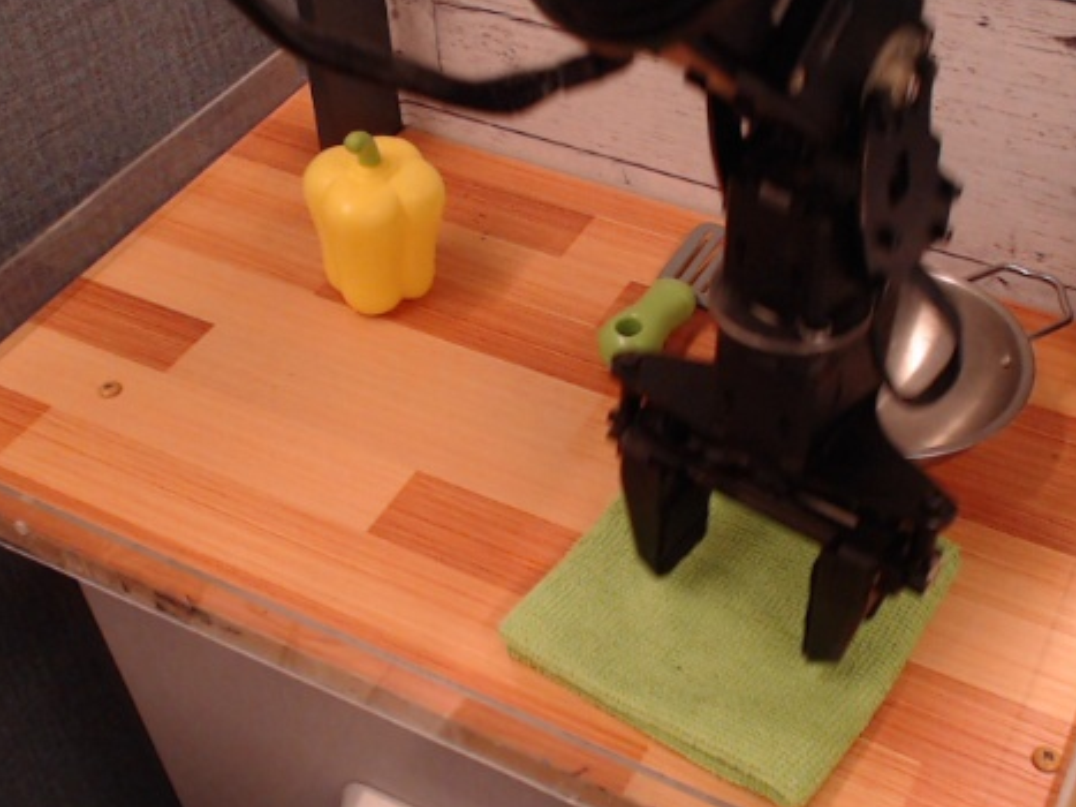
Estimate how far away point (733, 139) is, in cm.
32.6
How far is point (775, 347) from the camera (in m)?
0.329
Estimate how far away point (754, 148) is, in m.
0.335
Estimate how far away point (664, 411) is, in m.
0.392
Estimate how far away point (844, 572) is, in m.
0.363
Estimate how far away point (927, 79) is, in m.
0.294
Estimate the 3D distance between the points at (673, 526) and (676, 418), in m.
0.038
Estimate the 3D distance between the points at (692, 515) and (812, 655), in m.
0.057
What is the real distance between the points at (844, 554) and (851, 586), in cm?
1.0
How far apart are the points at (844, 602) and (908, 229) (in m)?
0.104
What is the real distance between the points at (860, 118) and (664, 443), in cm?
13.1
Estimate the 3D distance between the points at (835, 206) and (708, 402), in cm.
8.5
